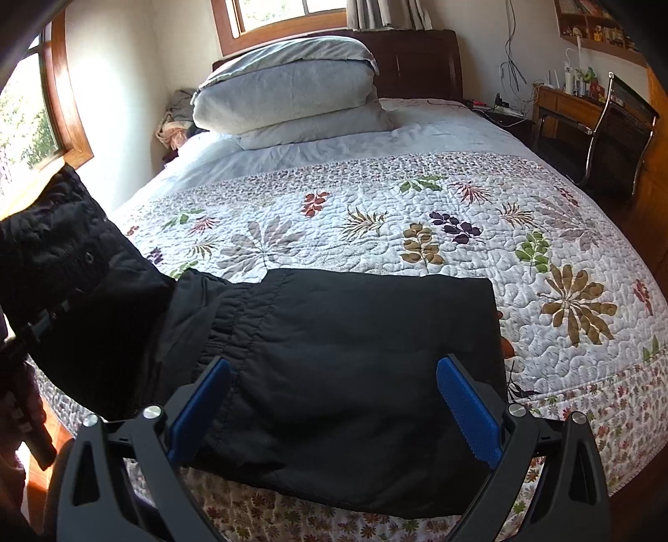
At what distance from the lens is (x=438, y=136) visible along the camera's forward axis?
715mm

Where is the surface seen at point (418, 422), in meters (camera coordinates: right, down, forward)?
(0.057, 0.093, 0.148)

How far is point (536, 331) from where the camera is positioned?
21.7cm

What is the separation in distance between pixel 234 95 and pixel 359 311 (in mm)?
962

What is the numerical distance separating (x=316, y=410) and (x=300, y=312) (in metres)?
0.094

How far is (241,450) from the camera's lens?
6.05 inches

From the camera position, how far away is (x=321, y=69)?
68.3cm

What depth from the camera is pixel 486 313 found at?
20.3 cm

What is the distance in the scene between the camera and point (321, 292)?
24.5cm

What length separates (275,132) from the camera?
33.62 inches

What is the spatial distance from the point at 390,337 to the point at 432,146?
2.254 ft

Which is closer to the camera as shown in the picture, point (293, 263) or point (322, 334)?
point (322, 334)

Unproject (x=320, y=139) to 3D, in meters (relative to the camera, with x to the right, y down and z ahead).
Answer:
(-0.049, -0.551, 0.865)

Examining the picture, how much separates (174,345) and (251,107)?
88.9 cm

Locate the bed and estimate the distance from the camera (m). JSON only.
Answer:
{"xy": [417, 208], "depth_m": 0.419}

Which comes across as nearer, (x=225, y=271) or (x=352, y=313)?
(x=352, y=313)

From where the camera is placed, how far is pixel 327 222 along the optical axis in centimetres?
46.0

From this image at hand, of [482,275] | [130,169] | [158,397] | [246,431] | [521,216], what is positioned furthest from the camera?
[130,169]
